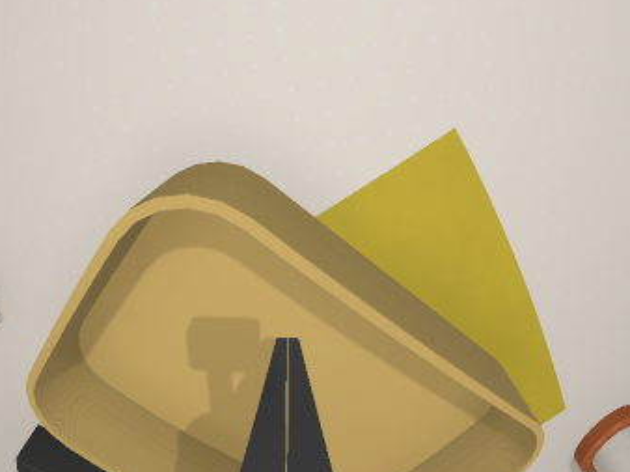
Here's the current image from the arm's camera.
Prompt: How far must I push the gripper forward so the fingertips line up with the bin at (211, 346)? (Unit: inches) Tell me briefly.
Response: About 2.4 inches.

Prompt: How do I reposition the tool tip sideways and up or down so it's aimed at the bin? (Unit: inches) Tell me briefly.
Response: Move 2.0 inches to the left and 1.8 inches down.

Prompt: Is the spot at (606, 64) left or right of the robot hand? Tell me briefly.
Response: I'd say right.

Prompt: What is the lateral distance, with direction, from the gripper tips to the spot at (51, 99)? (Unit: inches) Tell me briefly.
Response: For the spot at (51, 99): 5.6 inches to the left.

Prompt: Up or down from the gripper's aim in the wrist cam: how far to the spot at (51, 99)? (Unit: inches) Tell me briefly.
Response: That's 4.5 inches up, gripper frame.

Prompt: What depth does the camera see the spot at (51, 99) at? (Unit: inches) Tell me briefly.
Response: It's roughly 8.3 inches from the lens.

